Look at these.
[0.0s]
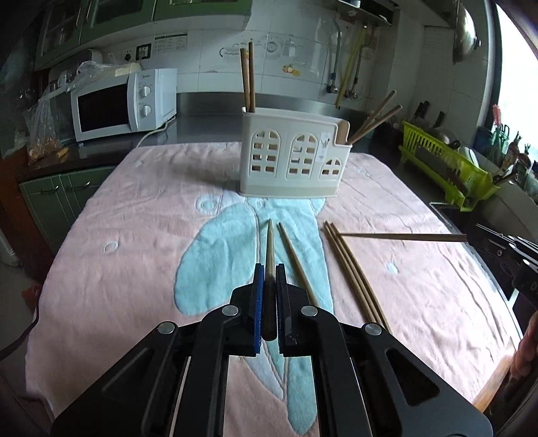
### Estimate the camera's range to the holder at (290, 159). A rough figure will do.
0.33 m

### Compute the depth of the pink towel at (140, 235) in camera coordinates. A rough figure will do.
0.25 m

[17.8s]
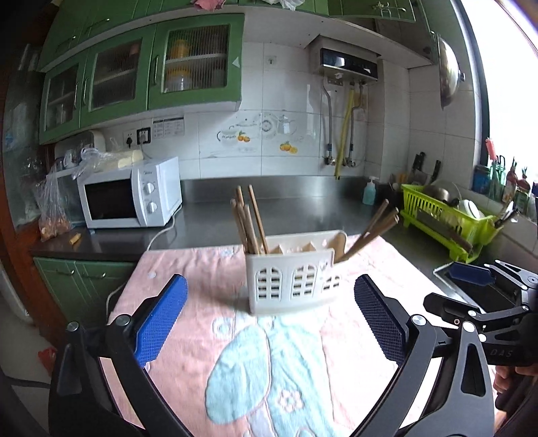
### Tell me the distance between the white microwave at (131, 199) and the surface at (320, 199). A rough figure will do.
0.96 m

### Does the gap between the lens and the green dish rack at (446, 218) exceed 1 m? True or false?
false

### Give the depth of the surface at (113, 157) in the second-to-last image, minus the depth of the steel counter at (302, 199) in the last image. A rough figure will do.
-0.65 m

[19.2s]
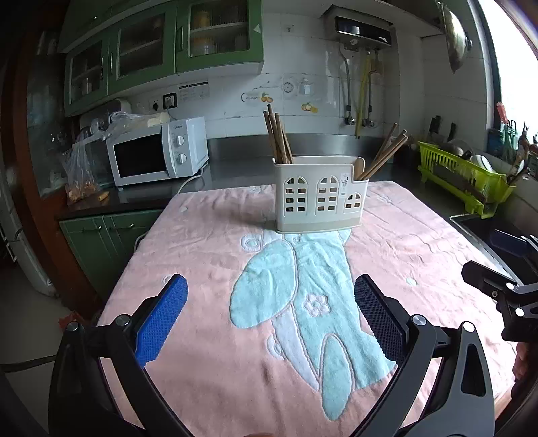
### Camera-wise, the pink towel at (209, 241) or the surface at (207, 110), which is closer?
the pink towel at (209, 241)

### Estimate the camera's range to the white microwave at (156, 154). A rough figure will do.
0.75 m

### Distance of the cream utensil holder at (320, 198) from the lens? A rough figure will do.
0.39 m

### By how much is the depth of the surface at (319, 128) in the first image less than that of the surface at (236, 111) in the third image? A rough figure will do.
0.73 m

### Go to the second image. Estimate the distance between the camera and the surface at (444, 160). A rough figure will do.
0.78 m

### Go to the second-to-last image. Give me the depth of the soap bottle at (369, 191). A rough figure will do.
1.07 m

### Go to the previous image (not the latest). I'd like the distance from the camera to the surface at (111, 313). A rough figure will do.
0.31 m

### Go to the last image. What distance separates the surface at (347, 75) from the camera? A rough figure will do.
0.95 m

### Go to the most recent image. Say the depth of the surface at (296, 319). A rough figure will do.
0.25 m

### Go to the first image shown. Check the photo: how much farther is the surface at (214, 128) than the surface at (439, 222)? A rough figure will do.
0.33 m

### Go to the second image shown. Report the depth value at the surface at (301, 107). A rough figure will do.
1.01 m

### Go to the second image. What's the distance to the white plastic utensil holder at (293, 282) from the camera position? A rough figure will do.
0.35 m

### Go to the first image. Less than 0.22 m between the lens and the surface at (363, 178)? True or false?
false

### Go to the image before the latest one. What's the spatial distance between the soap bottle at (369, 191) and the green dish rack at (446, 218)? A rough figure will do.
0.54 m

